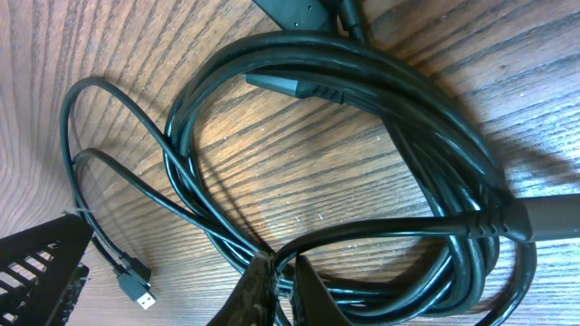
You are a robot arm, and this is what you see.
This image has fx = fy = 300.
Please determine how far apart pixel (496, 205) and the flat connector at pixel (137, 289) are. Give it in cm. About 28.0 cm.
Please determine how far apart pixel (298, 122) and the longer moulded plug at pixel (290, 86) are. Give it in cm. About 2.0 cm.
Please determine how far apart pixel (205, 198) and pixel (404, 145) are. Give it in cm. About 9.7 cm.
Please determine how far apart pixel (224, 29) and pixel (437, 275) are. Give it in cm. About 11.9 cm.
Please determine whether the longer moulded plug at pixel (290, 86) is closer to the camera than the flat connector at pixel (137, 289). Yes.
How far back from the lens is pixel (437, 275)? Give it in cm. About 10.8 cm.
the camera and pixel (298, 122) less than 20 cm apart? Yes.
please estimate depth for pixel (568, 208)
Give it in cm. About 7.4 cm.
